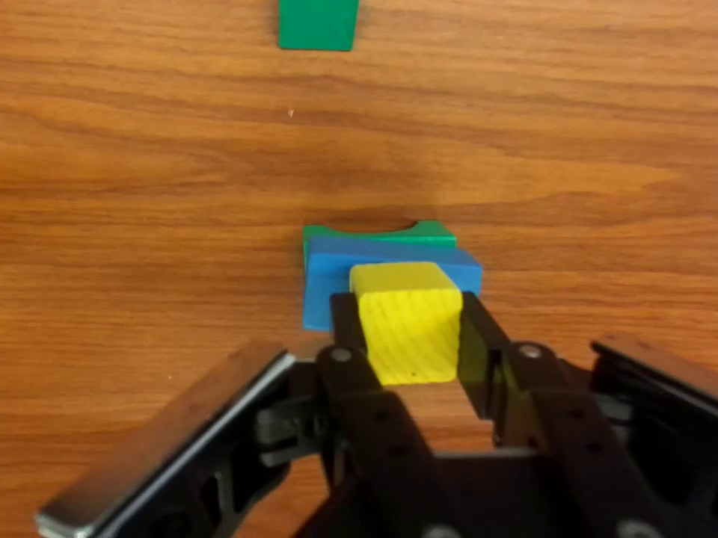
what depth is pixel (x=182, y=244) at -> 24.7 cm
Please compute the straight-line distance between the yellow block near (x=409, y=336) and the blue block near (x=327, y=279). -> 4.3 cm
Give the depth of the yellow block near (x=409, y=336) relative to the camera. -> 16.1 cm
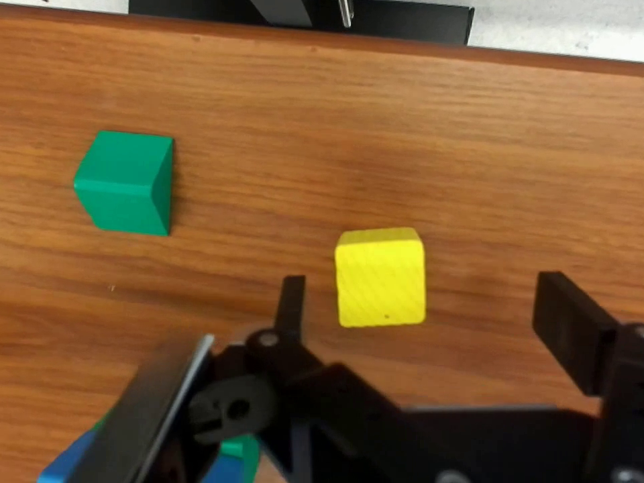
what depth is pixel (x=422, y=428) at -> 8.0 cm
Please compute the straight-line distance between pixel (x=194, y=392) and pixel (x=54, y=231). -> 15.0 cm
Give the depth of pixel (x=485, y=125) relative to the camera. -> 19.0 cm
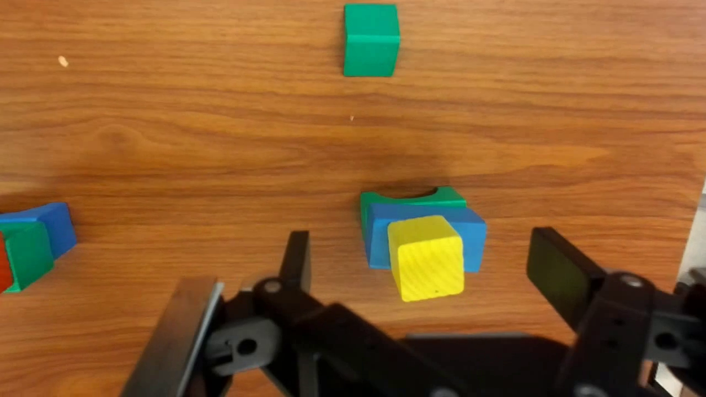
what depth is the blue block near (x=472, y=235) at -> 22.0 cm
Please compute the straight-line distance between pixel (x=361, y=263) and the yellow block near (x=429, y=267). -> 10.1 cm
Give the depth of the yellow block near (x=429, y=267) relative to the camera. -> 19.3 cm
